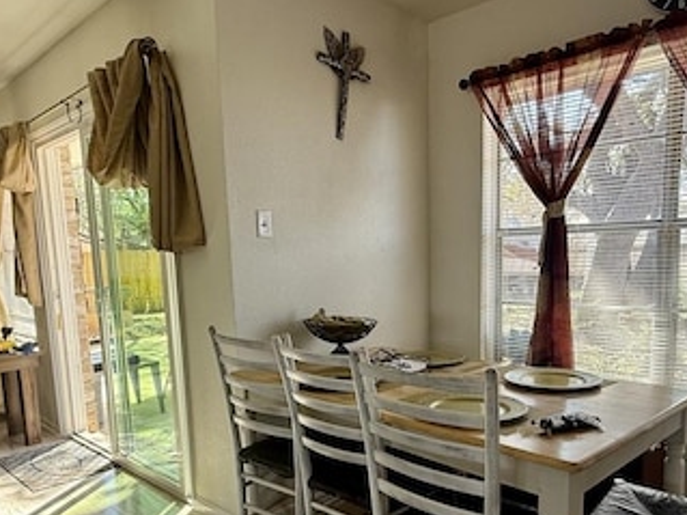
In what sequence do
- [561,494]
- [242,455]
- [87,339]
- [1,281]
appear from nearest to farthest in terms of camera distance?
[561,494]
[242,455]
[87,339]
[1,281]

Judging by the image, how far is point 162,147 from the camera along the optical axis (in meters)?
2.40

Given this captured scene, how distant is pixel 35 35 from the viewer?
3.34 metres

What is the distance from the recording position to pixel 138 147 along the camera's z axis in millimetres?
2543

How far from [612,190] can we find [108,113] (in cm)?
227

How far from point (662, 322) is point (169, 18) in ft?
8.12

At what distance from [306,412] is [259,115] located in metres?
1.26

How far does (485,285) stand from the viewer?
9.48ft

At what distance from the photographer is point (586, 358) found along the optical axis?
8.11 ft

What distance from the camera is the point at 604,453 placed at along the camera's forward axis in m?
1.21

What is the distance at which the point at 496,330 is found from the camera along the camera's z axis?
2.86 metres

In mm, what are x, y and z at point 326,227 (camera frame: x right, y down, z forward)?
(-70, -115, 2597)

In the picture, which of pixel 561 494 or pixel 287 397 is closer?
pixel 561 494

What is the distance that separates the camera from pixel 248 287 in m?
2.30

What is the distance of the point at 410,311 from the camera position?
3001 millimetres

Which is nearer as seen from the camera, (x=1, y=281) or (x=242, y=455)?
(x=242, y=455)

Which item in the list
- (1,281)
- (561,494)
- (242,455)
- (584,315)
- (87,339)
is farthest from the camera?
(1,281)

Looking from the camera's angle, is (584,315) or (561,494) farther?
(584,315)

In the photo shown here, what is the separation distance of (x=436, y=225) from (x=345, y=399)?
1569mm

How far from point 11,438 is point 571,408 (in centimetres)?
385

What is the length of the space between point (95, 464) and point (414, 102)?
2822mm

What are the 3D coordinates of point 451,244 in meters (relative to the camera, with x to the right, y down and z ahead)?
(0.61, -0.05, 3.02)

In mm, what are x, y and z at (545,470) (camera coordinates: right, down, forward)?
(475, 502, 1176)
